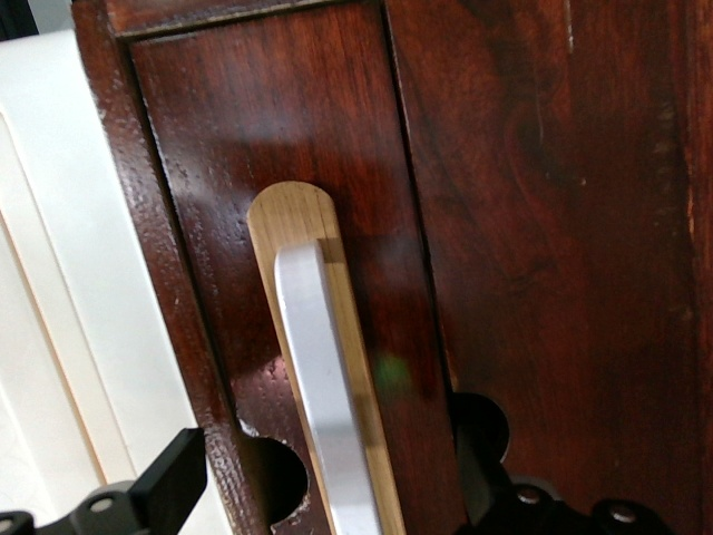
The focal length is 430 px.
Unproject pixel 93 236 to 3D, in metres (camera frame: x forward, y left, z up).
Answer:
(0.146, 0.091, 0.013)

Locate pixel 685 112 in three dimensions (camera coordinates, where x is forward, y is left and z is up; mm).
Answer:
(151, -114, 57)

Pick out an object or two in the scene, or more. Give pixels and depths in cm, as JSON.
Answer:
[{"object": "white loop handle", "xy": [324, 390], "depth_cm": 12.8}]

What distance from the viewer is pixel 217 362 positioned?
6.24 inches

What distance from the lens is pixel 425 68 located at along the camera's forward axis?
0.462ft

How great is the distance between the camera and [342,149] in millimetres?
145

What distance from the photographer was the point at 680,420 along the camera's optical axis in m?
0.18

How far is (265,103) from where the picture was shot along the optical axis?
14.0 centimetres

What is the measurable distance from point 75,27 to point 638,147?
0.19 meters

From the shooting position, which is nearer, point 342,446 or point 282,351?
point 342,446

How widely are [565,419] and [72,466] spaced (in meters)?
0.19

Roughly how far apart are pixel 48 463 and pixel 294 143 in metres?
0.15

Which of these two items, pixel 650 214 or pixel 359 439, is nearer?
pixel 359 439

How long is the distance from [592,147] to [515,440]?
0.12m

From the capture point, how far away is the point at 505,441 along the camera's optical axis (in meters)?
0.17

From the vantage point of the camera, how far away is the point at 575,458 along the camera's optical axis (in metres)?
0.18

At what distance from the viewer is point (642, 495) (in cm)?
18.4
